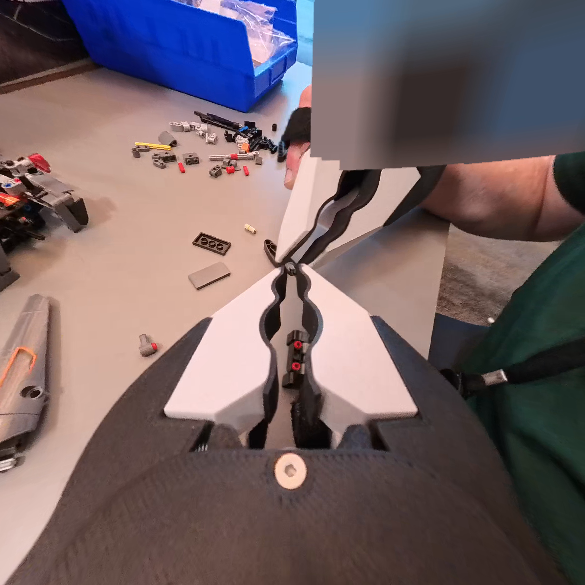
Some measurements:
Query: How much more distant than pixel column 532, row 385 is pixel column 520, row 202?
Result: 3.8 inches
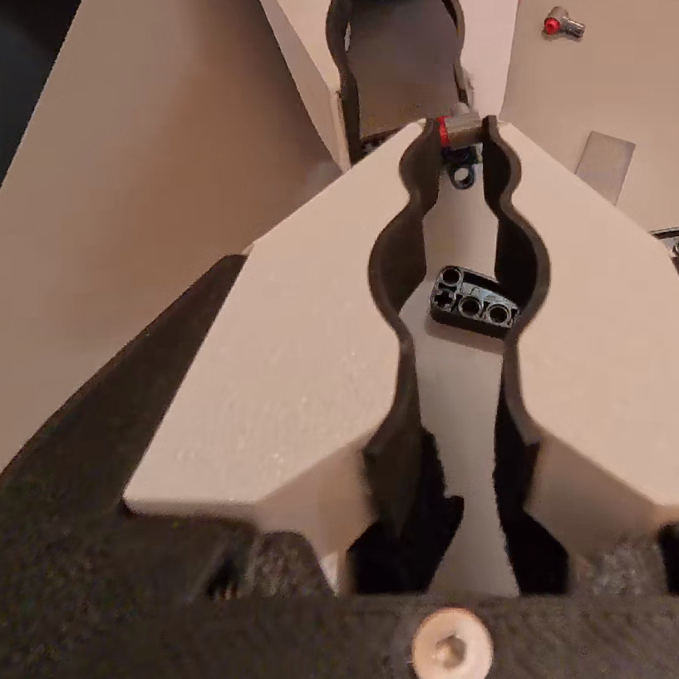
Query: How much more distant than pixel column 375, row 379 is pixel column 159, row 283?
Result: 5.3 inches
